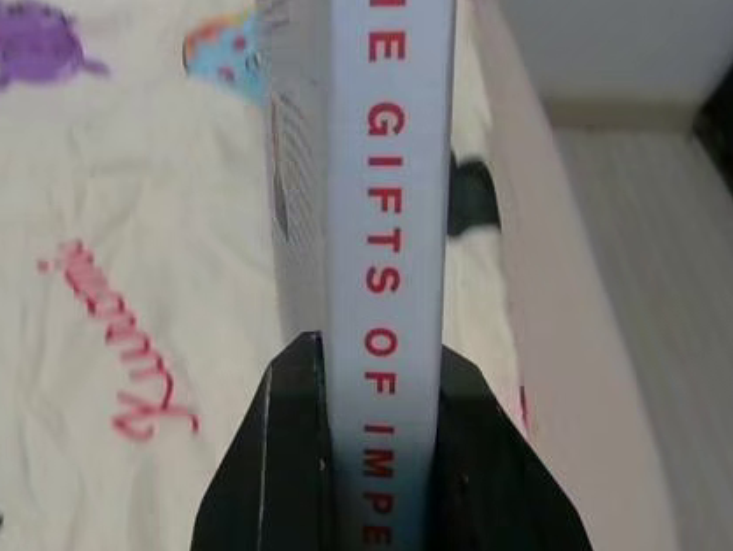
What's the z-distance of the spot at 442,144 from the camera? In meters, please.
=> around 0.068 m
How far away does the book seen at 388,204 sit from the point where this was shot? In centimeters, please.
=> around 6.8 cm
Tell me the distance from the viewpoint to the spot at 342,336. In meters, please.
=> around 0.071 m
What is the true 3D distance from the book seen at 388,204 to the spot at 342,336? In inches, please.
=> around 0.5 in
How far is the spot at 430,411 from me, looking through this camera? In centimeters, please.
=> around 7.4 cm
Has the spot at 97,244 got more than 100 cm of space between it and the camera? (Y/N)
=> N
